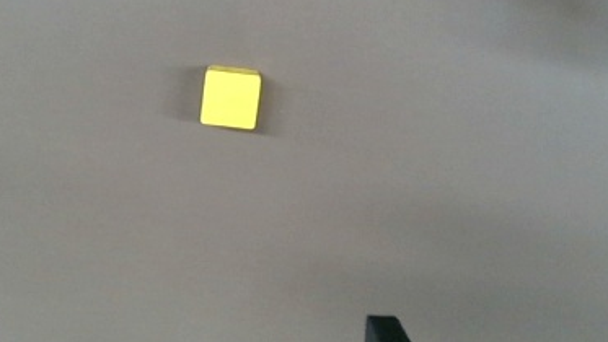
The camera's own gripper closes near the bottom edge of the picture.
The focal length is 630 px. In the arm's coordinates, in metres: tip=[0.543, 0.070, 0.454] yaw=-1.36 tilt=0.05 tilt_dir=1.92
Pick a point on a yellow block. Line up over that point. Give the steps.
Yellow block: pixel (229, 100)
Where the gripper would land: (233, 111)
Offset right in the image ~ -0.004 m
Offset up in the image ~ 0.010 m
Image right, in the arm's axes = (cos(yaw), sin(yaw)) = (cos(-1.36), sin(-1.36)) = (0.209, -0.978)
Image up, in the arm's axes = (-sin(yaw), cos(yaw)) = (0.978, 0.209)
Move = offset right * image right + offset up * image up = -0.004 * (0.209, -0.978) + 0.010 * (0.978, 0.209) = (0.009, 0.006) m
Goal = tip + move = (0.543, 0.070) + (0.009, 0.006) = (0.552, 0.076) m
Length of the move = sqrt(0.009**2 + 0.006**2) = 0.011 m
Lined up to begin with (within 0.02 m)? 0.011 < 0.02, so yes
